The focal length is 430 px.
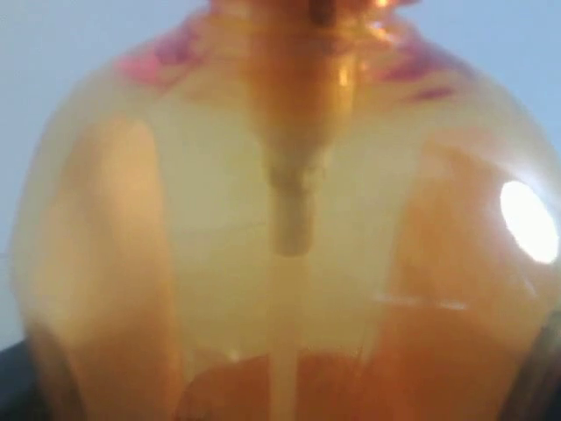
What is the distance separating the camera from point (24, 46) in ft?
1.007

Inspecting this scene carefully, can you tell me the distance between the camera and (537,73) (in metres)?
0.410

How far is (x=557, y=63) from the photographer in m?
0.409

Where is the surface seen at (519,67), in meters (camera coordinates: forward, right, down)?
(0.404, 0.223, -0.114)

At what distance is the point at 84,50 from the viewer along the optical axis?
0.318 m

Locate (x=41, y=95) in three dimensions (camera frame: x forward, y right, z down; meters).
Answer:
(0.325, -0.177, -0.071)

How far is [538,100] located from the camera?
423 millimetres

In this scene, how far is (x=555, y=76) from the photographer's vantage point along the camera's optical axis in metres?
0.415

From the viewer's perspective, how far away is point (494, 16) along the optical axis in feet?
1.247

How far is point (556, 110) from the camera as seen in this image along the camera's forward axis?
0.431m

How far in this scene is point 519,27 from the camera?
0.388 meters

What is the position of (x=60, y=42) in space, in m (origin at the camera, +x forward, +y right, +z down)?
(0.311, -0.156, -0.106)

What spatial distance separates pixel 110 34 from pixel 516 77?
1.172 feet
